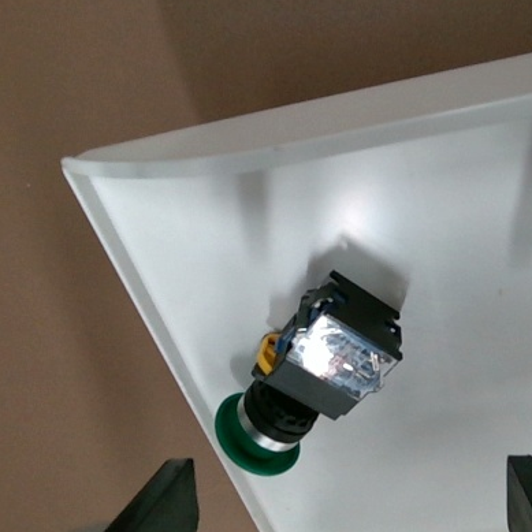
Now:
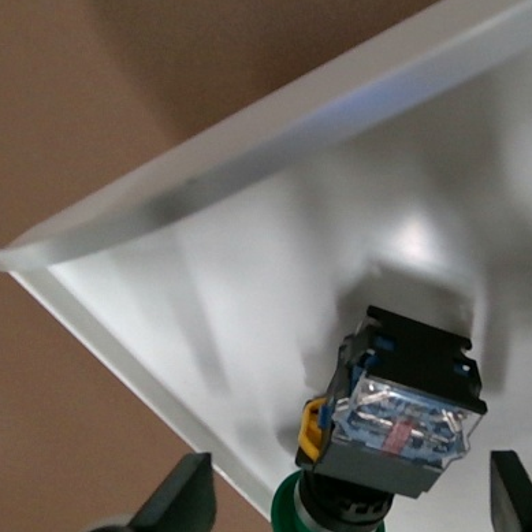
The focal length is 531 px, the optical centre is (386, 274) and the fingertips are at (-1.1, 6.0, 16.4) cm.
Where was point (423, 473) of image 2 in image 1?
[345, 399]
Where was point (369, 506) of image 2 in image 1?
[297, 420]
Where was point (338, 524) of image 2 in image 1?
[270, 429]
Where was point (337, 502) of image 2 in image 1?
[274, 411]
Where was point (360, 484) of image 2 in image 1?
[296, 399]
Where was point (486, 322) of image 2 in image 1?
[413, 301]
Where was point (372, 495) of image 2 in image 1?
[302, 411]
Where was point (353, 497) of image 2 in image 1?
[287, 410]
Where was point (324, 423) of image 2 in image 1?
[280, 348]
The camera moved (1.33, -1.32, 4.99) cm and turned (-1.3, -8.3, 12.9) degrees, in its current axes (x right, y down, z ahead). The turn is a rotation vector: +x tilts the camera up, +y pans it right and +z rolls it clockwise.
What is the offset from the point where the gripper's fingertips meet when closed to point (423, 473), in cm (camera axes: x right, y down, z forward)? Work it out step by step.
In image 1: (345, 399)
Lens distortion: small
With the camera's turn undone = (345, 399) rotated by (1.3, 8.3, -12.9) degrees = (449, 384)
Shift in y = 384 - 473 = -89 px
Pixels from centre = 384 - 274 = 110 px
Depth = (focal length × move down - pixels from centre × move ahead) / shift = (531 × (-1.32) - 110 × 4.99) / (-89) = (-700.92 - 548.9) / (-89) = -1249.82 / (-89) = 14.0 cm
Right of the camera = (x - centre x) × depth / focal length = (423 - 386) × 14.0 / 531 = 1.0 cm
Down from the camera = (y - centre y) × depth / focal length = (473 - 274) × 14.0 / 531 = 5.2 cm
From the fingertips = (right, down, depth) - fingertips = (1.0, 5.2, 14.0) - (-1.1, 6.0, 16.4) = (2.1, -0.8, -2.4) cm
Is that point where the fingertips would close? maybe
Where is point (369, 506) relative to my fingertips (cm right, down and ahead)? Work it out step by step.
In image 1: (297, 420)
Lens distortion: small
With the camera's turn undone = (297, 420) rotated by (1.3, 8.3, -12.9) degrees = (407, 413)
Shift in y = 413 - 506 = -93 px
Pixels from centre = 413 - 274 = 139 px
Depth = (focal length × move down - pixels from centre × move ahead) / shift = (531 × (-1.32) - 139 × 4.99) / (-93) = (-700.92 - 693.61) / (-93) = -1394.53 / (-93) = 15.0 cm
Right of the camera = (x - centre x) × depth / focal length = (369 - 386) × 15.0 / 531 = -0.5 cm
Down from the camera = (y - centre y) × depth / focal length = (506 - 274) × 15.0 / 531 = 6.6 cm
From the fingertips = (right, down, depth) - fingertips = (-0.5, 6.6, 15.0) - (-1.1, 6.0, 16.4) = (0.6, 0.6, -1.4) cm
Is that point where the fingertips would close? yes
